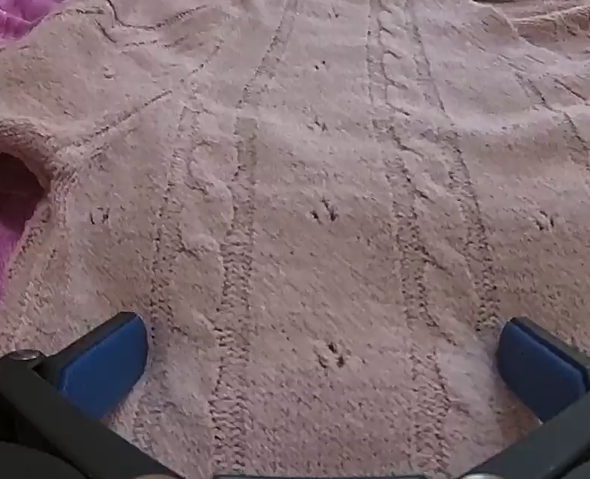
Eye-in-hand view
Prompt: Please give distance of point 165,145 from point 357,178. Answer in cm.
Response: 6.9 cm

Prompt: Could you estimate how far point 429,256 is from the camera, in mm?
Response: 158 mm

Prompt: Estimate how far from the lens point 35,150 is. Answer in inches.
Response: 6.5 in

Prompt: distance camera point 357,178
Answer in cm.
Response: 18.1 cm

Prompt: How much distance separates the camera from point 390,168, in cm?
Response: 18.5 cm

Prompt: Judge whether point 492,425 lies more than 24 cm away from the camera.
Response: no

